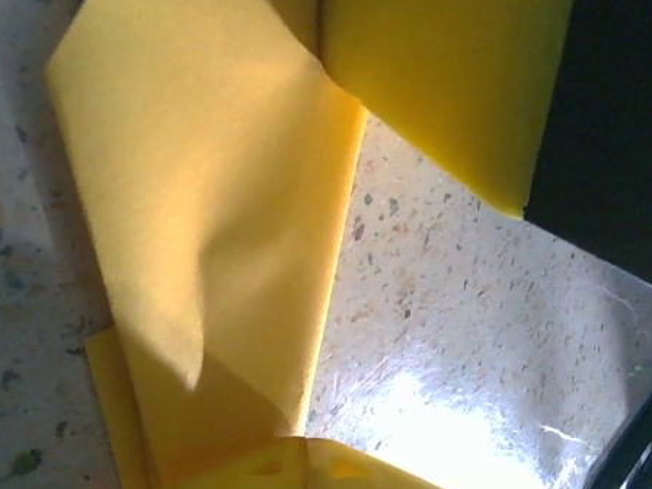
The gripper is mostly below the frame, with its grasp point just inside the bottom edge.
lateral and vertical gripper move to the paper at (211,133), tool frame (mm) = left by 12, up by 54
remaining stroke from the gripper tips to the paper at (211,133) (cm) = 0.5
